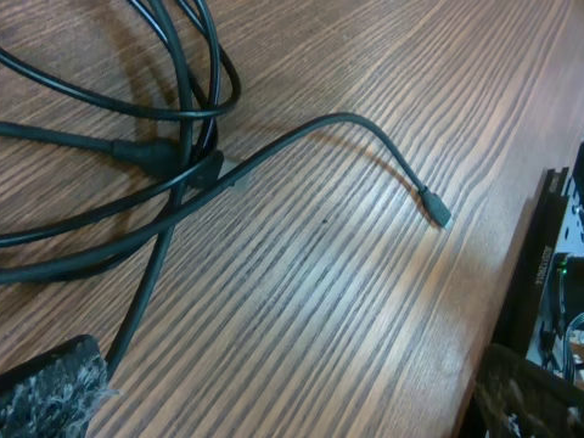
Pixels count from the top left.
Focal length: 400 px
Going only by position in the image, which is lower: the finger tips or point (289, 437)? point (289, 437)
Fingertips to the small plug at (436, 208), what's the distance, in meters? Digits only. 0.196
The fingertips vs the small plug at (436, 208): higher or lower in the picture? lower
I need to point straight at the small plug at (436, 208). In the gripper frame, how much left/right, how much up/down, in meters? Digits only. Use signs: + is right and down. [0.093, 0.037]
